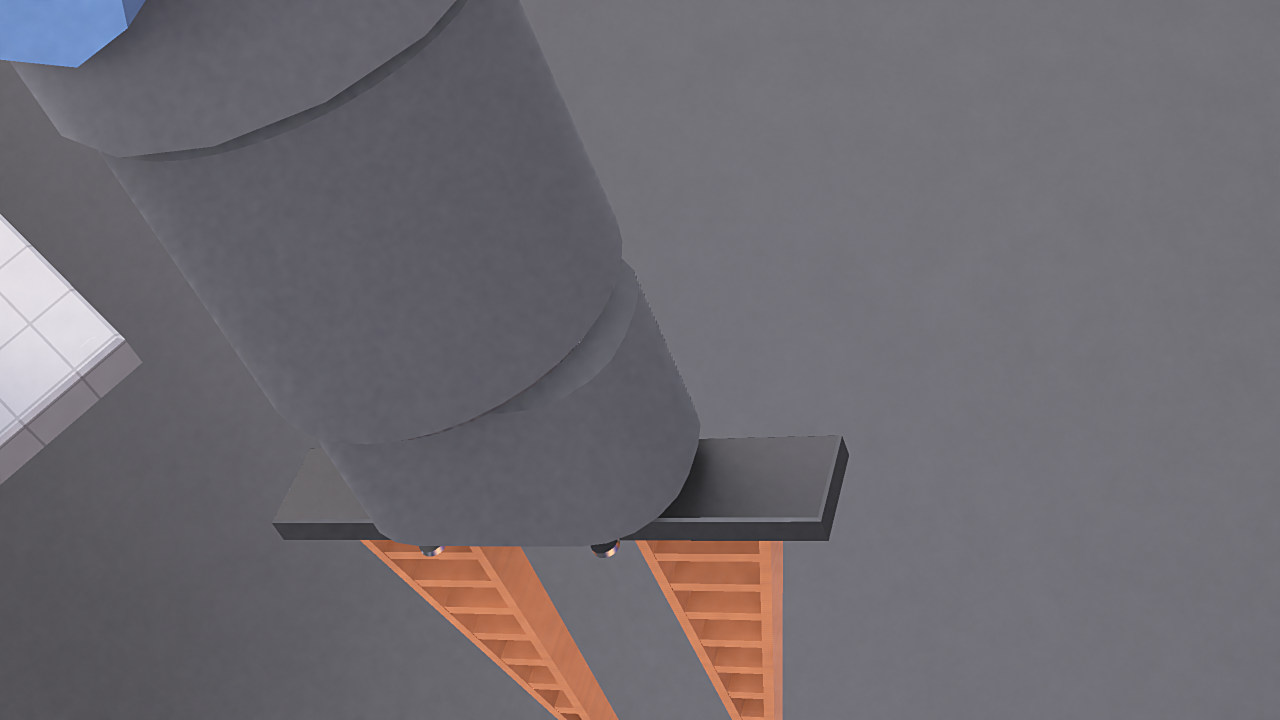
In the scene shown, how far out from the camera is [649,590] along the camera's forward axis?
152.1 cm

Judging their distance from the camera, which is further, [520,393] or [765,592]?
[765,592]

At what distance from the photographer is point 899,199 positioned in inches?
65.78

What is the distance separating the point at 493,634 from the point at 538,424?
0.294 ft

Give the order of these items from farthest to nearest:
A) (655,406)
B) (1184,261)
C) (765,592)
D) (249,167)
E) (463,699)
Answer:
(1184,261) → (463,699) → (765,592) → (655,406) → (249,167)

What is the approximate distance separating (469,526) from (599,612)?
4.102ft

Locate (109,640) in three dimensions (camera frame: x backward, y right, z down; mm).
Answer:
(-1508, -481, 254)

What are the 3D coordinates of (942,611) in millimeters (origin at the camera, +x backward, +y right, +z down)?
(-1512, 275, 229)

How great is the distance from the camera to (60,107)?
0.21m

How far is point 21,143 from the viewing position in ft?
5.59

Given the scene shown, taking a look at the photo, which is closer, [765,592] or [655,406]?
[655,406]

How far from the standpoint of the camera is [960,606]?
1513 mm

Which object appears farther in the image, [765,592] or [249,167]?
[765,592]

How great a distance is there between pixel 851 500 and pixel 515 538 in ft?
4.25

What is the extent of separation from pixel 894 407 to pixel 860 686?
0.27 meters

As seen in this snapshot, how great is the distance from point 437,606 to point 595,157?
1386 mm

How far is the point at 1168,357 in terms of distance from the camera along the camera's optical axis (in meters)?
1.60

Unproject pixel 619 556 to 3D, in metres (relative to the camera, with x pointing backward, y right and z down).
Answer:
(-1.534, -0.019, 0.181)

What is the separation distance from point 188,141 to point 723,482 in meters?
0.11

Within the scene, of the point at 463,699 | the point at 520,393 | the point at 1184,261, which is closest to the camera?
the point at 520,393

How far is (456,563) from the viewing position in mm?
324

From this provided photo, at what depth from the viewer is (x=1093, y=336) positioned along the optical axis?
5.291ft

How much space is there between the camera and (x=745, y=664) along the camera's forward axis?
1.039 feet
